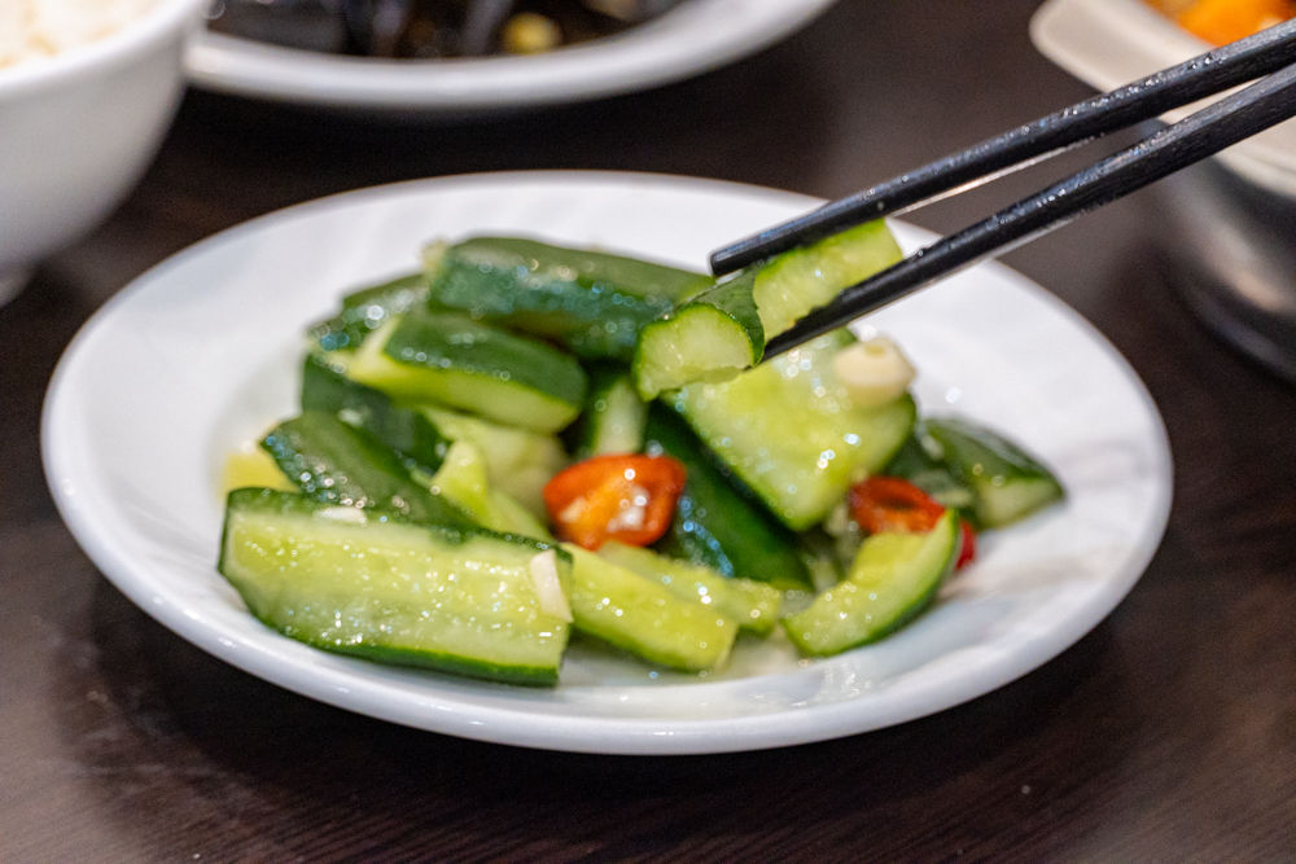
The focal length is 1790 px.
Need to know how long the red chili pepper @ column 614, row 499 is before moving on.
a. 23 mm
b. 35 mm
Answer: a
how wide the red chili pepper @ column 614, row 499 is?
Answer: 14 mm
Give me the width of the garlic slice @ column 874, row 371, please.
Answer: 12 mm
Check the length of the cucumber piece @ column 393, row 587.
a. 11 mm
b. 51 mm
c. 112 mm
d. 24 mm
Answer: b
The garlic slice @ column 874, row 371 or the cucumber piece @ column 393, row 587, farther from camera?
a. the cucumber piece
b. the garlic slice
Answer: b
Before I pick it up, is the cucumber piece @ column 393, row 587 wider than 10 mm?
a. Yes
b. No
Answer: a
